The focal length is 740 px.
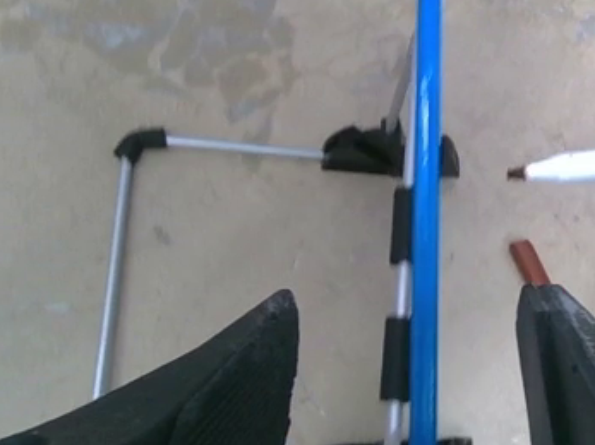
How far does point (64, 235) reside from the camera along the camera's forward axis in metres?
0.37

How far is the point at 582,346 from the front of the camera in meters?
0.10

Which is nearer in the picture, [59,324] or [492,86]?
[59,324]

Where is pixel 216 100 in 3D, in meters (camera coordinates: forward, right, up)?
(0.396, -0.040, 0.064)

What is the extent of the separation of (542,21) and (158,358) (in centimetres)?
30.0

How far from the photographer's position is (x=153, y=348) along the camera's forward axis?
0.36m

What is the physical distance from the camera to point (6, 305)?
0.35m

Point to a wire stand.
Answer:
[120, 257]

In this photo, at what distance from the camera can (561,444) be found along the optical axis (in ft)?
0.34

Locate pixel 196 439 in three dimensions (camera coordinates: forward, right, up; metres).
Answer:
(0.086, -0.010, -0.023)

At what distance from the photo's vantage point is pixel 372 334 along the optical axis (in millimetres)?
375

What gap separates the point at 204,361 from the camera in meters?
0.10

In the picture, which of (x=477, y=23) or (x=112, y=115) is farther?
(x=477, y=23)

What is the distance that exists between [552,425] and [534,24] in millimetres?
385

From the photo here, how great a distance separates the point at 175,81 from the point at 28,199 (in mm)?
89

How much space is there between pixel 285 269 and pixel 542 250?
0.14 meters

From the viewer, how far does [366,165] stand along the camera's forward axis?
39.3 cm

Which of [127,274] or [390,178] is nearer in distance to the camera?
[127,274]
